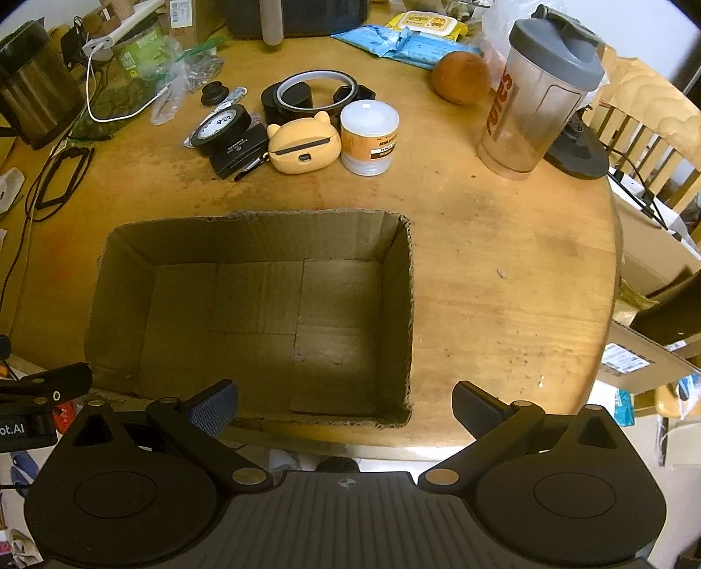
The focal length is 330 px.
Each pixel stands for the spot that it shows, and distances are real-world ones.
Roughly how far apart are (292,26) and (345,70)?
15.9 centimetres

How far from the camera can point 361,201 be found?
308mm

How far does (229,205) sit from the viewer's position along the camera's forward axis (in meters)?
0.307

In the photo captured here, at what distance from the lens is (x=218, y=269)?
0.911 feet

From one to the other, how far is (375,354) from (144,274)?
0.717 ft

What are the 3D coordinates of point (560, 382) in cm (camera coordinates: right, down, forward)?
(19.8, 7.2, 25.2)

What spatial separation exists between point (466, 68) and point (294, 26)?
1.006 ft

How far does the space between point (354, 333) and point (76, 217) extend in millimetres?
386

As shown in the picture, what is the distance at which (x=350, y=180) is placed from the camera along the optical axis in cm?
31.6

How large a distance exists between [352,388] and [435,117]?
33.3 cm

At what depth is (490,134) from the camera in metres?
0.293

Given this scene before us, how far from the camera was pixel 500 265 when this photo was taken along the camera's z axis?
28.7 cm

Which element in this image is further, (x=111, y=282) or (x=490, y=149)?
(x=490, y=149)

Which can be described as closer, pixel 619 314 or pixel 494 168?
pixel 494 168

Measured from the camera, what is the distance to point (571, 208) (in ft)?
1.030

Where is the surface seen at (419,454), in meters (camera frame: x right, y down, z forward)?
(0.057, 0.119, 0.237)

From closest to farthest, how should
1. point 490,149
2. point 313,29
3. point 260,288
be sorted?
point 260,288 → point 490,149 → point 313,29

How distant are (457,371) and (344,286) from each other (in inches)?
4.64

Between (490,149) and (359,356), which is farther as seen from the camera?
(490,149)

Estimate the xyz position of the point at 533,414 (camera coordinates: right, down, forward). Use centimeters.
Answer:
(5.4, 3.2, 8.1)

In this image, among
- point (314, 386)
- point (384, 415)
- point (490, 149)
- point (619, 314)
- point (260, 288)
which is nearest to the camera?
point (384, 415)

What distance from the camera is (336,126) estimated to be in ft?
0.946

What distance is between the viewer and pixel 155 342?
25.7 centimetres
